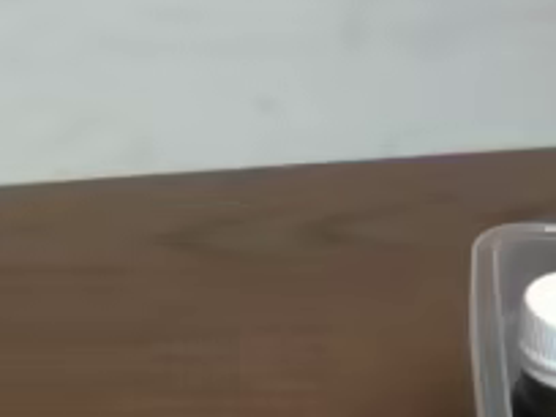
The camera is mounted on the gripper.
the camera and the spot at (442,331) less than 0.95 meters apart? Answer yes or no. Yes
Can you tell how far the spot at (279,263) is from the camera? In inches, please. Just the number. 19.9
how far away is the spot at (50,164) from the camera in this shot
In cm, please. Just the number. 62.5
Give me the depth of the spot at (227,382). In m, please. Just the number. 0.404
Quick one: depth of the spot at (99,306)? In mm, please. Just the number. 469
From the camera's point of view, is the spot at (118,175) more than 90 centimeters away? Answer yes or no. No
